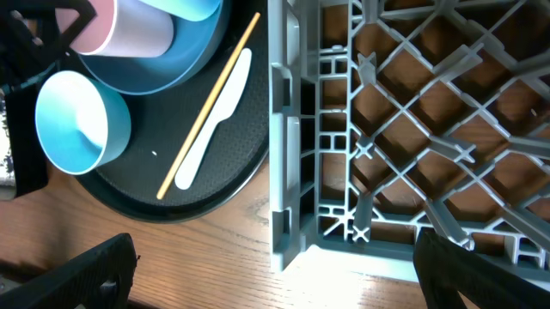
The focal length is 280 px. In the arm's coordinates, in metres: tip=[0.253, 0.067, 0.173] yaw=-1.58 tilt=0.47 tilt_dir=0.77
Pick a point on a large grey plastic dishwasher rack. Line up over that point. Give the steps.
Large grey plastic dishwasher rack: at (304, 64)
Where the gripper would land: (338, 172)
Error right in the picture: about -0.022 m
Error up in the picture: about 0.090 m
Picture right, in the arm's axes = (cos(yaw), sin(yaw)) = (cos(-1.58), sin(-1.58)) = (-0.009, -1.000)
Picture up, in the arm's axes = (-sin(yaw), cos(yaw)) = (1.000, -0.009)
Move = error right * picture right + error up * picture up = -0.022 * (-0.009, -1.000) + 0.090 * (1.000, -0.009) = (0.090, 0.021) m
Goal = tip + move = (0.253, 0.067) + (0.090, 0.021) = (0.343, 0.088) m
Distance to move = sqrt(0.090^2 + 0.021^2) = 0.092 m
Lined up to begin with (within 0.02 m)? 0.092 >= 0.02, so no
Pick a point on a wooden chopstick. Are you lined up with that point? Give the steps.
Wooden chopstick: at (198, 125)
Where the gripper would land: (338, 172)
Error right in the picture: about -0.152 m
Error up in the picture: about 0.044 m
Picture right, in the arm's axes = (cos(yaw), sin(yaw)) = (cos(-1.58), sin(-1.58)) = (-0.009, -1.000)
Picture up, in the arm's axes = (-sin(yaw), cos(yaw)) = (1.000, -0.009)
Move = error right * picture right + error up * picture up = -0.152 * (-0.009, -1.000) + 0.044 * (1.000, -0.009) = (0.045, 0.152) m
Goal = tip + move = (0.253, 0.067) + (0.045, 0.152) = (0.298, 0.219) m
Distance to move = sqrt(0.045^2 + 0.152^2) = 0.159 m
Lined up (within 0.02 m)? 0.159 >= 0.02, so no
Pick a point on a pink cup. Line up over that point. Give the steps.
Pink cup: at (129, 31)
Where the gripper would land: (338, 172)
Error right in the picture: about -0.179 m
Error up in the picture: about 0.127 m
Picture right, in the arm's axes = (cos(yaw), sin(yaw)) = (cos(-1.58), sin(-1.58)) = (-0.009, -1.000)
Picture up, in the arm's axes = (-sin(yaw), cos(yaw)) = (1.000, -0.009)
Move = error right * picture right + error up * picture up = -0.179 * (-0.009, -1.000) + 0.127 * (1.000, -0.009) = (0.129, 0.178) m
Goal = tip + move = (0.253, 0.067) + (0.129, 0.178) = (0.382, 0.245) m
Distance to move = sqrt(0.129^2 + 0.178^2) = 0.220 m
Lined up to begin with (within 0.02 m)? 0.220 >= 0.02, so no
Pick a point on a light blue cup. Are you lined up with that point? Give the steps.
Light blue cup: at (82, 115)
Where the gripper would land: (338, 172)
Error right in the picture: about -0.337 m
Error up in the picture: about 0.057 m
Picture right, in the arm's axes = (cos(yaw), sin(yaw)) = (cos(-1.58), sin(-1.58)) = (-0.009, -1.000)
Picture up, in the arm's axes = (-sin(yaw), cos(yaw)) = (1.000, -0.009)
Move = error right * picture right + error up * picture up = -0.337 * (-0.009, -1.000) + 0.057 * (1.000, -0.009) = (0.060, 0.336) m
Goal = tip + move = (0.253, 0.067) + (0.060, 0.336) = (0.313, 0.403) m
Distance to move = sqrt(0.060^2 + 0.336^2) = 0.341 m
Lined up (within 0.02 m)? 0.341 >= 0.02, so no
